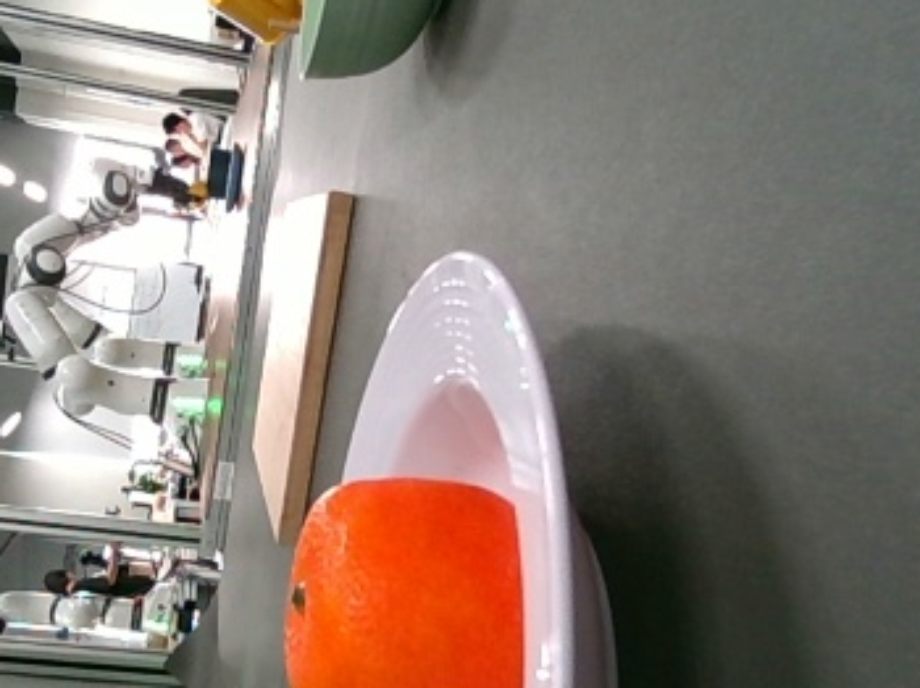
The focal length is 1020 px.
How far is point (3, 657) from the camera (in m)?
1.397
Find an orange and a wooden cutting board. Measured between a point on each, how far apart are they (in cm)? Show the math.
Orange: pixel (406, 623), depth ≈ 21.0 cm
Wooden cutting board: pixel (311, 229), depth ≈ 72.3 cm
Offset in the image plane ≈ 19.3 cm
Depth offset = 72.3 - 21.0 = 51.3 cm
Distance = √(offset in the image plane² + depth offset²) = √(19.3² + 51.3²) = 54.8 cm
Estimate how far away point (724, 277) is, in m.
0.185
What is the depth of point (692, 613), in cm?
18.0
